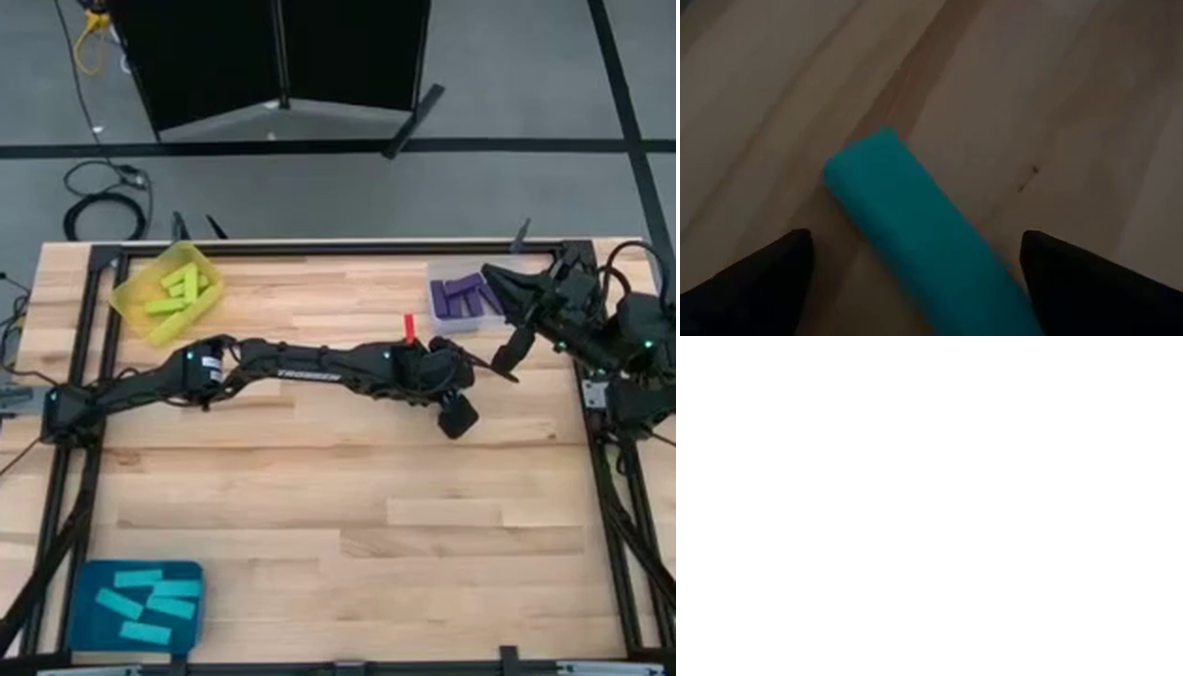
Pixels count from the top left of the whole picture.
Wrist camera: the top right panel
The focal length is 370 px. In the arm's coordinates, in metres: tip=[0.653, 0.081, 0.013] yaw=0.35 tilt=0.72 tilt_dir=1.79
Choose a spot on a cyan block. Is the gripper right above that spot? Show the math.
Cyan block: pixel (936, 266)
Spot straight below the gripper: (916, 249)
Gap right in the picture ≈ 0.000 m
Gap up in the picture ≈ -0.009 m
Picture right, in the arm's axes = (cos(yaw), sin(yaw)) = (cos(0.35), sin(0.35)) = (0.939, 0.343)
Picture up, in the arm's axes = (-sin(yaw), cos(yaw)) = (-0.343, 0.939)
Move = gap right × picture right + gap up × picture up = 0.000 × (0.939, 0.343) + (-0.009) × (-0.343, 0.939) = (0.003, -0.008) m
Goal = tip + move = (0.653, 0.081) + (0.003, -0.008) = (0.656, 0.073) m
Length of the move = √(0.003² + (-0.008)²) = 0.009 m
Lined up (within 0.02 m)? 0.009 < 0.02, so yes
